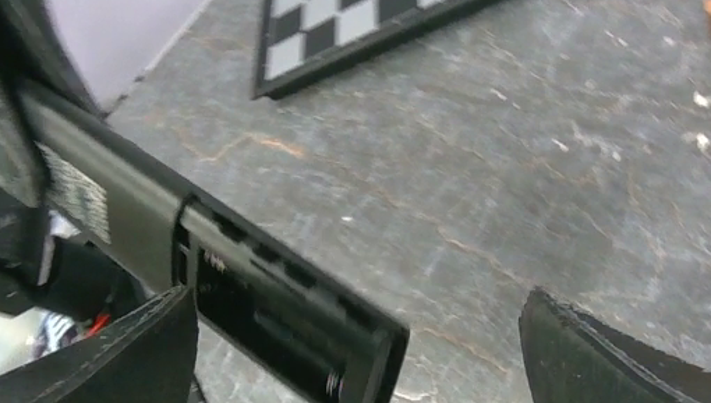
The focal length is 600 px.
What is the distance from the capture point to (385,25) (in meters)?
0.454

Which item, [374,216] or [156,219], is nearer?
[156,219]

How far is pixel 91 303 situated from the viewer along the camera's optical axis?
49.7cm

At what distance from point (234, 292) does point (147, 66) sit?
2.092 feet

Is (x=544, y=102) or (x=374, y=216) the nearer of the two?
(x=544, y=102)

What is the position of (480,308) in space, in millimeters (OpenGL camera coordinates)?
(71, -61, -338)

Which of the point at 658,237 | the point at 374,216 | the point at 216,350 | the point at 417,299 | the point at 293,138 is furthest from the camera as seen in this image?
the point at 293,138

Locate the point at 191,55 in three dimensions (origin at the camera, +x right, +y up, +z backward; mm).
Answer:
(-170, 152, -638)

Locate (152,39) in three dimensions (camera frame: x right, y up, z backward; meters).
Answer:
(-0.239, 0.190, -0.722)

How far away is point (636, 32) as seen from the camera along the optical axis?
0.359 m

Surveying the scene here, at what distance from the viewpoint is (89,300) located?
49.5 cm

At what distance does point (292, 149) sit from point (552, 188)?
0.219 metres

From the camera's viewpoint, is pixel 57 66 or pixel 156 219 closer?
pixel 156 219

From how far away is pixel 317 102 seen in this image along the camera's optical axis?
494mm

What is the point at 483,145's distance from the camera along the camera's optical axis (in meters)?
0.385

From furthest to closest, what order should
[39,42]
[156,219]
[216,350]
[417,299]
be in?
[216,350] → [417,299] → [39,42] → [156,219]

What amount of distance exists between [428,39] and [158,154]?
0.295 metres

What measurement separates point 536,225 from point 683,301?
87 millimetres

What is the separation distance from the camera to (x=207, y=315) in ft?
0.513

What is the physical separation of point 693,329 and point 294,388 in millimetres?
216

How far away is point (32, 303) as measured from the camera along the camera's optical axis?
44.6cm

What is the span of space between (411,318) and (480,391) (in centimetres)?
6.2

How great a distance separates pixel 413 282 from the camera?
14.56 inches
